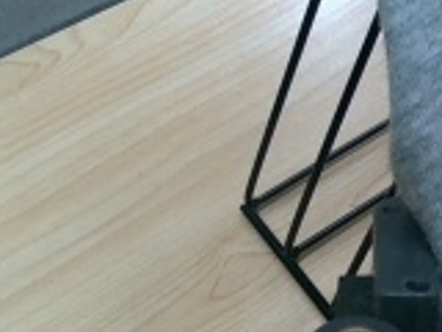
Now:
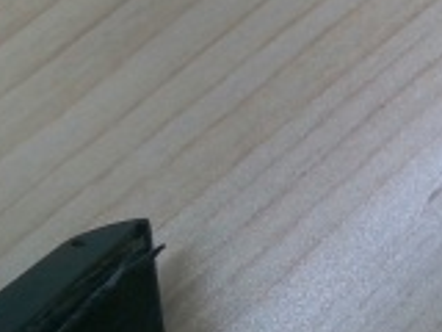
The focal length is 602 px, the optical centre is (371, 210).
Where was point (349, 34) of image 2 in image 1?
out of view
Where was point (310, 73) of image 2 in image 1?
out of view
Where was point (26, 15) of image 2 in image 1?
out of view
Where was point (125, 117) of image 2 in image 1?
out of view
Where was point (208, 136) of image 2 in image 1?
out of view
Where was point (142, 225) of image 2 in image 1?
on the gripper
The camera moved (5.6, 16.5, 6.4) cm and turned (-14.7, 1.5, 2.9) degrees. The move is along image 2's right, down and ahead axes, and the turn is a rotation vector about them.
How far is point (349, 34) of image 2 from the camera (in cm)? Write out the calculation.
Match in image 1: out of view, so can't triangulate
Depth ≈ 11.7 cm
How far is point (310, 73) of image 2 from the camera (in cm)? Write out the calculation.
Match in image 1: out of view, so can't triangulate
Depth ≈ 11.5 cm
